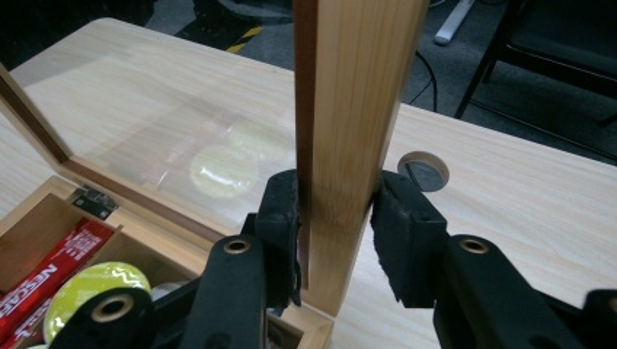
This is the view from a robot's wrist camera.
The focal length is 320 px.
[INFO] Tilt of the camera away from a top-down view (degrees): 35
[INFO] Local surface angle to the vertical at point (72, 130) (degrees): 90
